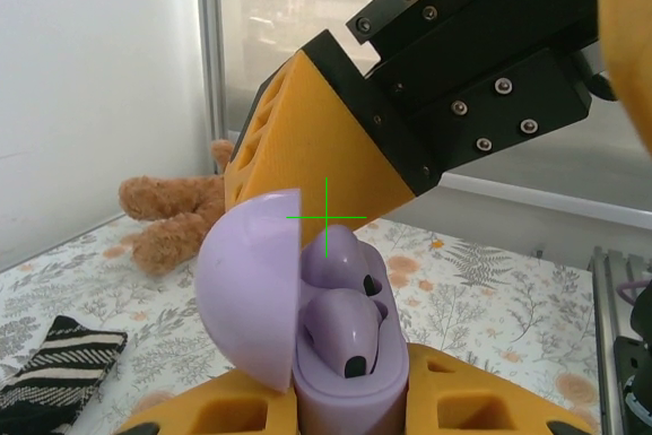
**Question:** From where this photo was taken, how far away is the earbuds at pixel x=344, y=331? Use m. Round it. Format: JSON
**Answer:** {"answer_m": 0.07}

